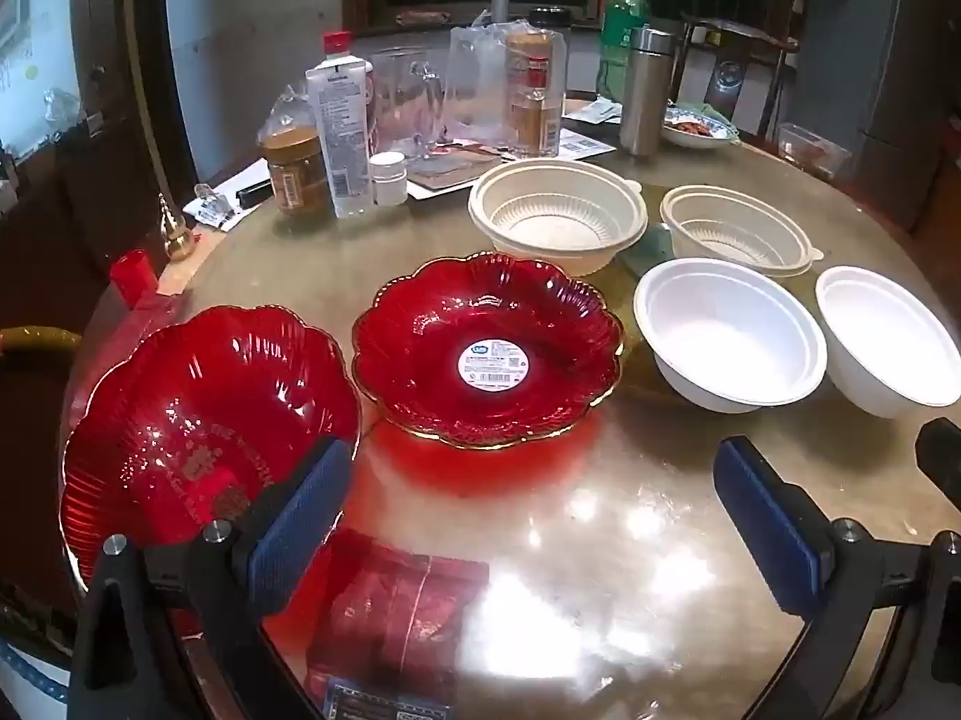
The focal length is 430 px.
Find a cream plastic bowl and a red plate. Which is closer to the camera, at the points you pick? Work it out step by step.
Cream plastic bowl: pixel (570, 215), depth ≈ 40.0 cm
Red plate: pixel (488, 348), depth ≈ 27.7 cm
Comparison: 27.7 < 40.0
Closer: red plate
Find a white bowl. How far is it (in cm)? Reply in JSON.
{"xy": [738, 345], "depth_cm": 28.7}
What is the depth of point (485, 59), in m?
0.468
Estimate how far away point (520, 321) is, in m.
0.295
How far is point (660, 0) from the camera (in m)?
1.403
